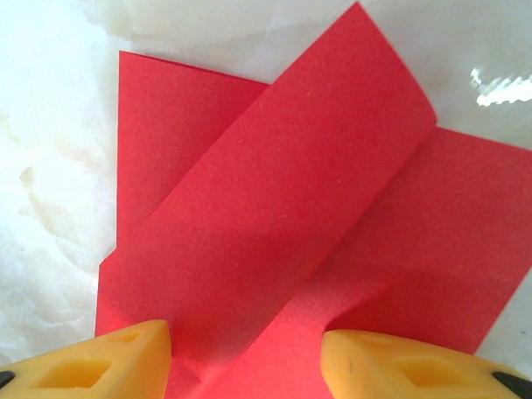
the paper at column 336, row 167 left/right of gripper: right
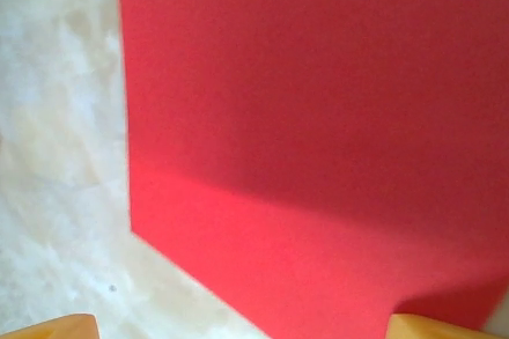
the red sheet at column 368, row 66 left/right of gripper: right
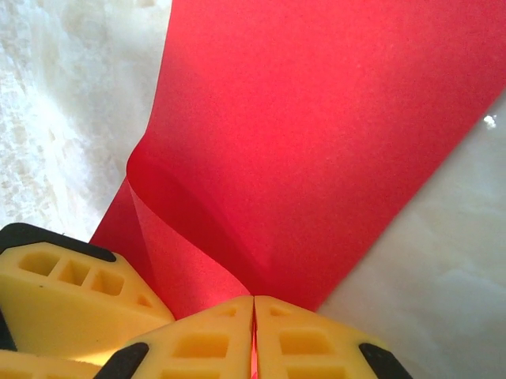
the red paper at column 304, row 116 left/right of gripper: right
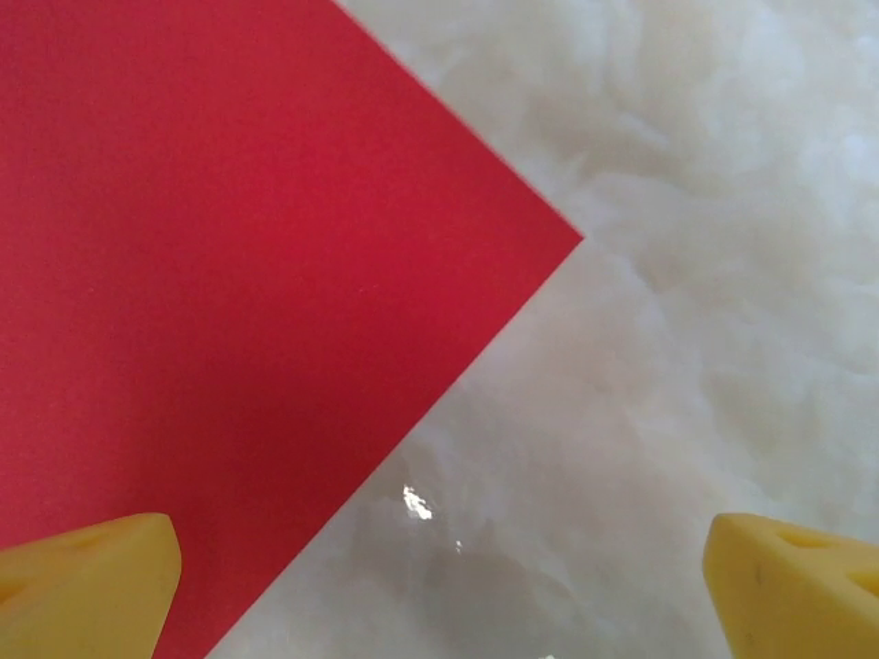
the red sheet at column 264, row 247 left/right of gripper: left
